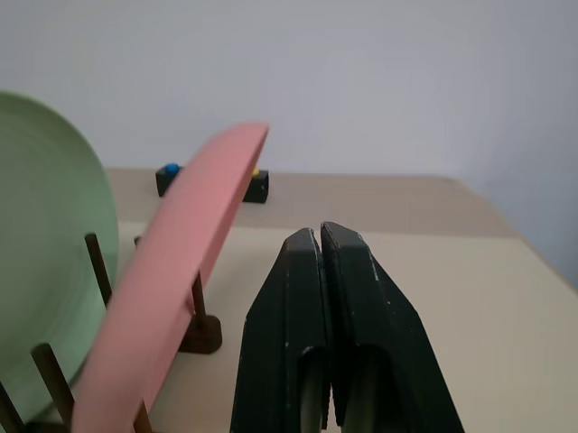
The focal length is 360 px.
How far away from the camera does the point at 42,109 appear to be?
9.18 inches

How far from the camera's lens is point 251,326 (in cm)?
6.3

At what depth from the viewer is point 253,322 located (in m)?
0.063

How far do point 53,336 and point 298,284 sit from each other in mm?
267

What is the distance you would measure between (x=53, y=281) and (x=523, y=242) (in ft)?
1.730

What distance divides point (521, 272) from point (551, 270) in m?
0.038

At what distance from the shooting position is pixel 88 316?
0.917 ft

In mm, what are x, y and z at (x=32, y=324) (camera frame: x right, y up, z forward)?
(-176, -76, 245)

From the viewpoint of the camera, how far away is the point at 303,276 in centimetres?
7.0

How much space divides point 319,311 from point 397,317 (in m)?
0.014

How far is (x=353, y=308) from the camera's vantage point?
0.207 feet

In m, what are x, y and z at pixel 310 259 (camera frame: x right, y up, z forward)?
(0.005, -0.009, 0.075)

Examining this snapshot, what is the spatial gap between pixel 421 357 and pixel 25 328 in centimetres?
27.5

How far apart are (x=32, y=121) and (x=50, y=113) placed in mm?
13

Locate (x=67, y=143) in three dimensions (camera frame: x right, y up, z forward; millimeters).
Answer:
(-161, 54, 261)

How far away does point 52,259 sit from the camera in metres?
0.265

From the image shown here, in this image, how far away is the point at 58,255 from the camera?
10.60 inches

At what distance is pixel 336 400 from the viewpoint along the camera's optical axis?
0.068 m
